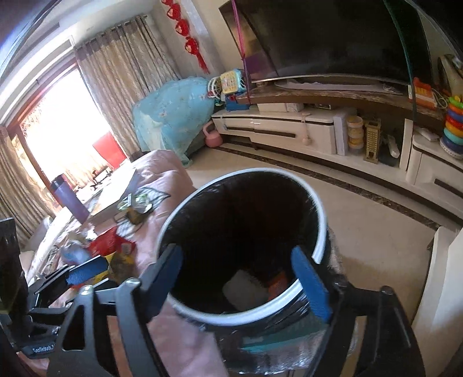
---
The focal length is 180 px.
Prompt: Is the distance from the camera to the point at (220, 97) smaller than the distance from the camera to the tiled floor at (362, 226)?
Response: no

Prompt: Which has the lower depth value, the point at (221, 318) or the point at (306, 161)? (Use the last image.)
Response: point at (221, 318)

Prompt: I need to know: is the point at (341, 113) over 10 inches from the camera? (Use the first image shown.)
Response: yes

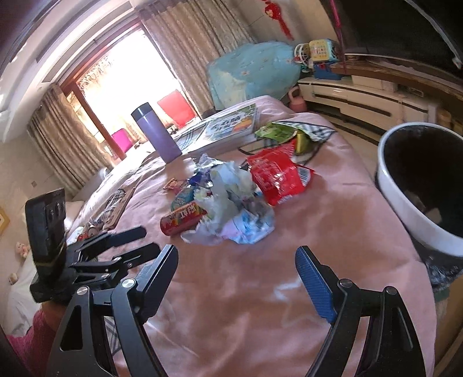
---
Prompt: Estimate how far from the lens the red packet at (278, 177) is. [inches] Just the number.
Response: 7

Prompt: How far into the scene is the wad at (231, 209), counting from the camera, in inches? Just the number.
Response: 6

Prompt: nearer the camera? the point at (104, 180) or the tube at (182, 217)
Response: tube at (182, 217)

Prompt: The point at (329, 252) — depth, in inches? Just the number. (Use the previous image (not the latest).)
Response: 6

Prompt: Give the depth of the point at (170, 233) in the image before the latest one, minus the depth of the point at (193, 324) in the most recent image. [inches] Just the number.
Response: 4

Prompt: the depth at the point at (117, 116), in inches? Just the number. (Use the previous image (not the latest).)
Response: 71

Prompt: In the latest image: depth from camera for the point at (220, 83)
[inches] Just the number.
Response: 67

